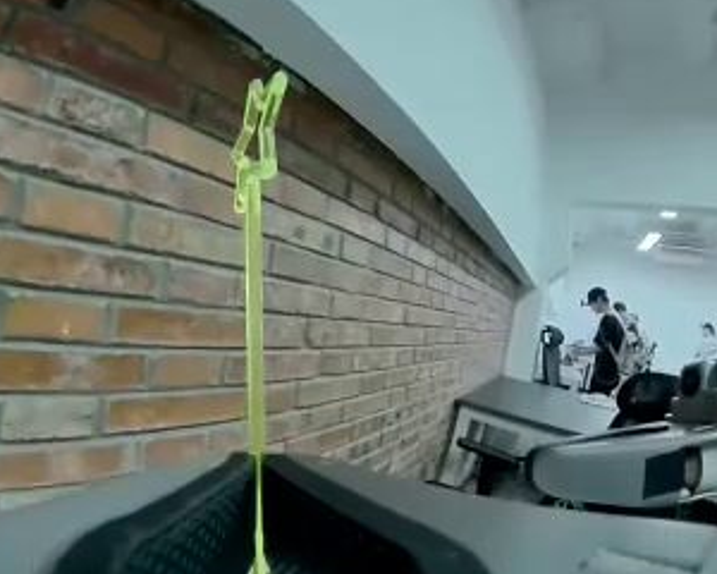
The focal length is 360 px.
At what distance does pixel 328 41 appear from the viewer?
1.378 feet

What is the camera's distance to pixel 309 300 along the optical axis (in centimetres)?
64.5

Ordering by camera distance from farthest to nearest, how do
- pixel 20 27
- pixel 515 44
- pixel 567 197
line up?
pixel 567 197, pixel 515 44, pixel 20 27

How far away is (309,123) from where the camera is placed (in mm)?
594

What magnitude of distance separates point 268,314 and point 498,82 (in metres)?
1.175

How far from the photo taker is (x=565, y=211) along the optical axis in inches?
110.16

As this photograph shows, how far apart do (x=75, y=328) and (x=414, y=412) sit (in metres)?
1.093

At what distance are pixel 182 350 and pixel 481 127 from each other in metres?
0.967

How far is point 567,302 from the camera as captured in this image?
4422 millimetres

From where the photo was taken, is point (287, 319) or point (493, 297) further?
point (493, 297)

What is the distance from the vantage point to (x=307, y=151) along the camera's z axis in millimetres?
595

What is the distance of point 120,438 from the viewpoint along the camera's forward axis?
35.5cm

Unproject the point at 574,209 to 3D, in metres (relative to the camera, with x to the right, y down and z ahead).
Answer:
(1.753, -0.601, 2.852)

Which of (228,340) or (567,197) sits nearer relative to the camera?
(228,340)

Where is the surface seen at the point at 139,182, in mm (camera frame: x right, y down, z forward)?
(-243, -123, 350)

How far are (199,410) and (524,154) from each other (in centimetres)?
178.1

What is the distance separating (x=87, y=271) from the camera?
0.307 m

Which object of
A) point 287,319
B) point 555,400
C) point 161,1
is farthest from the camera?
point 555,400

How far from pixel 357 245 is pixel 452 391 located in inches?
41.24

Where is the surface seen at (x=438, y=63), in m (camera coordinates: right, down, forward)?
(0.185, -0.453, 0.700)

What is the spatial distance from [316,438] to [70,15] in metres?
0.807

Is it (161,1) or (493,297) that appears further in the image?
(493,297)

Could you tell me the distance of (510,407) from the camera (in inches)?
64.05
